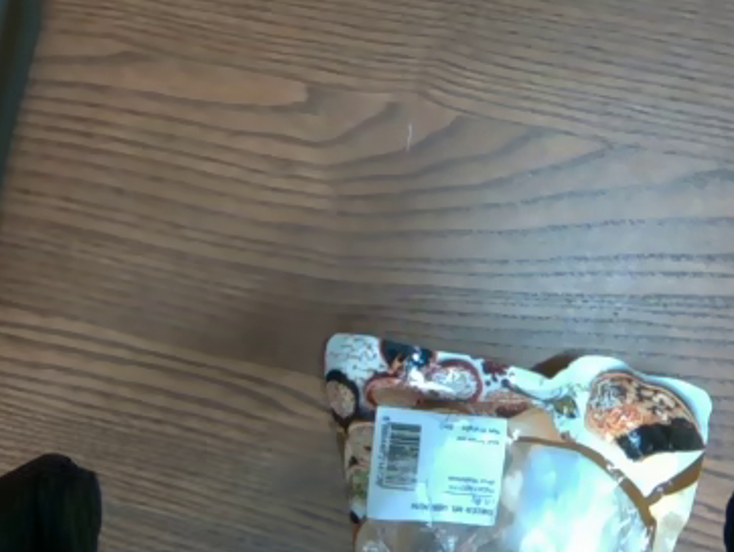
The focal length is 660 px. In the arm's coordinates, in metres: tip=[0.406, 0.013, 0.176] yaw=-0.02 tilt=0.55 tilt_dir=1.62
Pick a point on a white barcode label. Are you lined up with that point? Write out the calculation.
White barcode label: at (438, 451)
Spot straight below the gripper: (418, 388)
Gap right in the picture ≈ 0.008 m
Gap up in the picture ≈ -0.022 m
Picture right, in the arm's axes = (cos(yaw), sin(yaw)) = (cos(-0.02), sin(-0.02)) = (1.000, -0.020)
Picture up, in the arm's axes = (-sin(yaw), cos(yaw)) = (0.020, 1.000)
Move = gap right × picture right + gap up × picture up = 0.008 × (1.000, -0.020) + (-0.022) × (0.020, 1.000) = (0.008, -0.022) m
Goal = tip + move = (0.406, 0.013) + (0.008, -0.022) = (0.414, -0.009) m
Distance to move = √(0.008² + (-0.022)²) = 0.023 m
Lined up (within 0.02 m)? 0.023 ≥ 0.02, so no
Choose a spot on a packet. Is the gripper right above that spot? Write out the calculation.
Packet: at (520, 471)
Spot straight below the gripper: (418, 388)
Gap right in the picture ≈ 0.038 m
Gap up in the picture ≈ -0.029 m
Picture right, in the arm's axes = (cos(yaw), sin(yaw)) = (cos(-0.02), sin(-0.02)) = (1.000, -0.020)
Picture up, in the arm's axes = (-sin(yaw), cos(yaw)) = (0.020, 1.000)
Move = gap right × picture right + gap up × picture up = 0.038 × (1.000, -0.020) + (-0.029) × (0.020, 1.000) = (0.037, -0.030) m
Goal = tip + move = (0.406, 0.013) + (0.037, -0.030) = (0.443, -0.017) m
Distance to move = √(0.037² + (-0.030)²) = 0.048 m
Lined up (within 0.02 m)? 0.048 ≥ 0.02, so no
